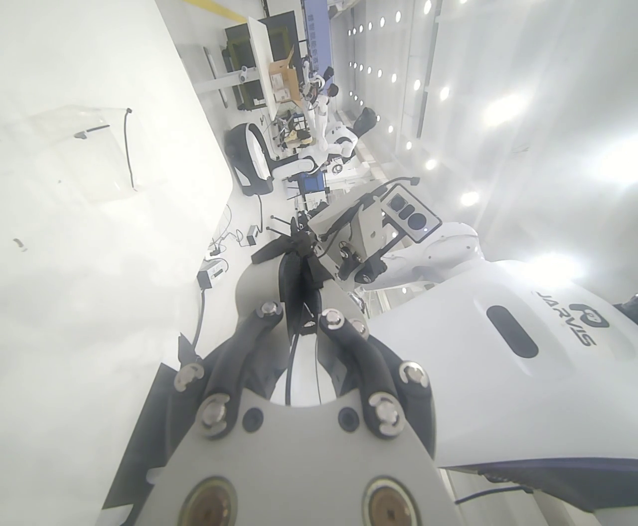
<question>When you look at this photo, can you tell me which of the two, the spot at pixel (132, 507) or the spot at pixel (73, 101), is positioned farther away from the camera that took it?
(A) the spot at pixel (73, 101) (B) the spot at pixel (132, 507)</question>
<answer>B</answer>
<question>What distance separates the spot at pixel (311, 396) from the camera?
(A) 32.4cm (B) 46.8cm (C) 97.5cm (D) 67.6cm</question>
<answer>A</answer>
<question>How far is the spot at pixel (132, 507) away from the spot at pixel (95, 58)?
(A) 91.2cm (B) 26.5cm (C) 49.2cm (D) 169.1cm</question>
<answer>A</answer>
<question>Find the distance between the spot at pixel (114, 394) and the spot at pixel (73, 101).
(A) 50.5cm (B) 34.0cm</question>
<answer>B</answer>
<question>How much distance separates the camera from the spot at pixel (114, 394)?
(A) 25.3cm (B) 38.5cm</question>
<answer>A</answer>
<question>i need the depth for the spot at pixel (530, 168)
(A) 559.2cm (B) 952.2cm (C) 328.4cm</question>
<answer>C</answer>
